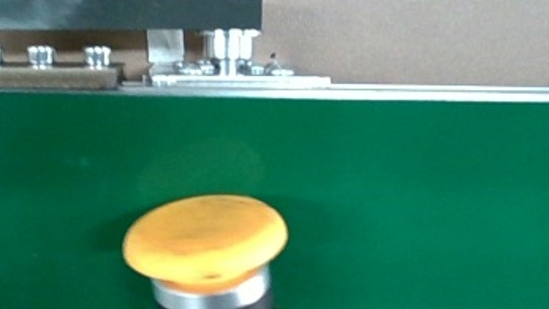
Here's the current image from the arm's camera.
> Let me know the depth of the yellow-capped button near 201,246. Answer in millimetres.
Approx. 149mm
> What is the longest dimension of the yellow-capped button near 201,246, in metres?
Approx. 0.041m
